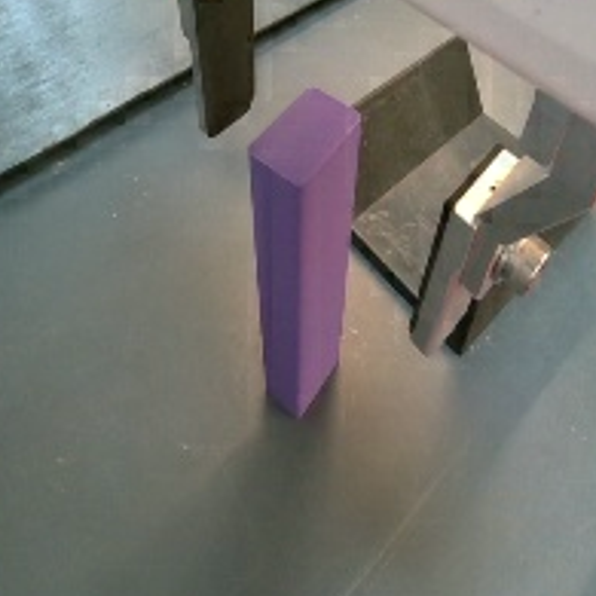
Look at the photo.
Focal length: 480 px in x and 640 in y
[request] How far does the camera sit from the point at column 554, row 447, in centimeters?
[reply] The point at column 554, row 447 sits about 20.6 cm away.
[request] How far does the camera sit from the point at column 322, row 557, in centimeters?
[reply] The point at column 322, row 557 sits about 18.3 cm away.
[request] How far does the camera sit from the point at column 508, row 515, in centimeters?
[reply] The point at column 508, row 515 sits about 19.1 cm away.
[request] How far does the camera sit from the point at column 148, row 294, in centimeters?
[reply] The point at column 148, row 294 sits about 24.4 cm away.
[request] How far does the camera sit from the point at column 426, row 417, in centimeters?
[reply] The point at column 426, row 417 sits about 21.2 cm away.
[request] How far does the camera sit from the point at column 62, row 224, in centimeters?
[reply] The point at column 62, row 224 sits about 26.7 cm away.
